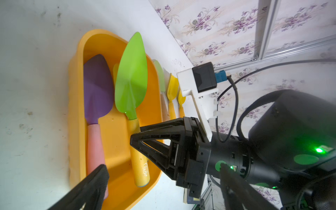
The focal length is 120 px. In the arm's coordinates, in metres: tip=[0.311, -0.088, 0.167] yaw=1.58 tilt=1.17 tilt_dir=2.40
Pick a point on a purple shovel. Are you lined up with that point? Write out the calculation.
Purple shovel: at (97, 85)
Where the gripper would land if it went straight down: (75, 156)
Offset right in the image ≈ 0.008 m
Offset up in the image ≈ 0.107 m
Image right, in the arm's axes = (cos(yaw), sin(yaw)) = (cos(1.58), sin(1.58)) = (-0.009, 1.000)
Image up, in the arm's axes = (-sin(yaw), cos(yaw)) = (-1.000, -0.009)
Move = offset right · image right + offset up · image up = 0.008 · (-0.009, 1.000) + 0.107 · (-1.000, -0.009) = (-0.107, 0.007) m
Target = tip + move = (0.311, -0.088) + (-0.107, 0.007) = (0.204, -0.081) m
Distance to move = √((-0.107)² + 0.007²) = 0.107 m
Lined up (within 0.02 m)? 0.107 ≥ 0.02, so no
